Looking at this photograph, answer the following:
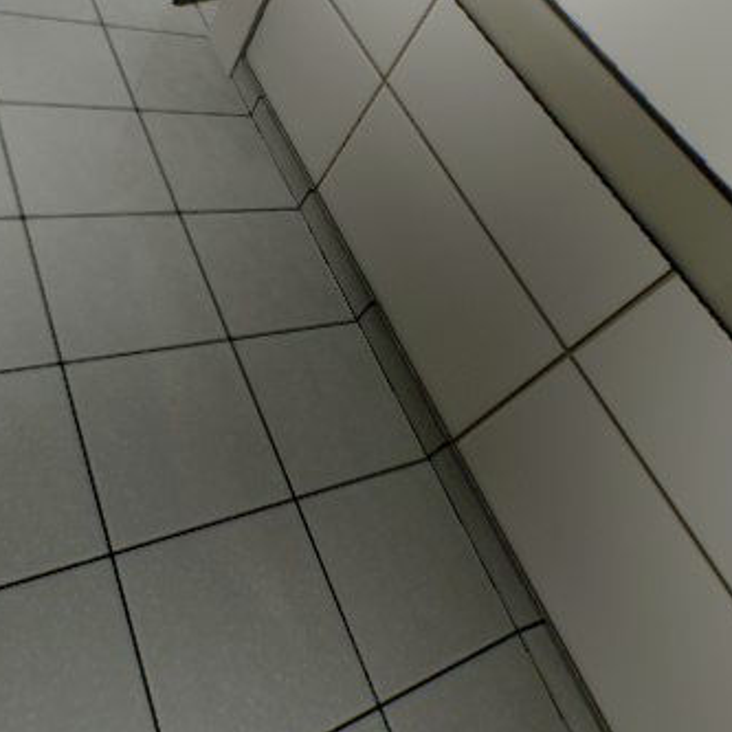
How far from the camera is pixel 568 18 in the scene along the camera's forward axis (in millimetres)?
1569

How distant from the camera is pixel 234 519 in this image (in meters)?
1.81

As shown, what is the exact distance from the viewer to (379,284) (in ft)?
7.53

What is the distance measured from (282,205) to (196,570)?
1336mm

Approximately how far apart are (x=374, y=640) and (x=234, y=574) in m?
0.38

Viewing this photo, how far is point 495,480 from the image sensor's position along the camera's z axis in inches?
81.2

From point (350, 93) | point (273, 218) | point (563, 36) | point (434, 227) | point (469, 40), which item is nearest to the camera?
point (563, 36)

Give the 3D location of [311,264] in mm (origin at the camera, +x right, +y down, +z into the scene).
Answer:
(-199, -363, 2416)

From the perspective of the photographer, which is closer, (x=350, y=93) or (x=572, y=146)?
(x=572, y=146)

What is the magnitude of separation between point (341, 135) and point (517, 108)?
726 mm

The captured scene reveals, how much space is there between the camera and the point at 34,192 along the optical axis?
1986 mm

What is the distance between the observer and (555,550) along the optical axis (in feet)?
6.40

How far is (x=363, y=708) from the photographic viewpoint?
1749 mm

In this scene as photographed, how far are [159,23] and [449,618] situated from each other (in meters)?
2.47

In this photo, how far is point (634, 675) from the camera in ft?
6.05

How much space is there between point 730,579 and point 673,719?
389 mm

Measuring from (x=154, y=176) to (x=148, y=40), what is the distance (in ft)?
2.61

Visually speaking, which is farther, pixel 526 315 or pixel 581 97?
pixel 526 315

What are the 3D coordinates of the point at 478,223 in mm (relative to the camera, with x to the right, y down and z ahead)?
(299, -404, 1940)

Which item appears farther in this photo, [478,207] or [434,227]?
[434,227]

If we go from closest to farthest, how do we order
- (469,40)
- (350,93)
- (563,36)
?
(563,36) → (469,40) → (350,93)

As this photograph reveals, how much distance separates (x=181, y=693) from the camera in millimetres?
1557

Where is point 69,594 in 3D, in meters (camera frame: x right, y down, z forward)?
(-0.64, 0.48, 1.53)
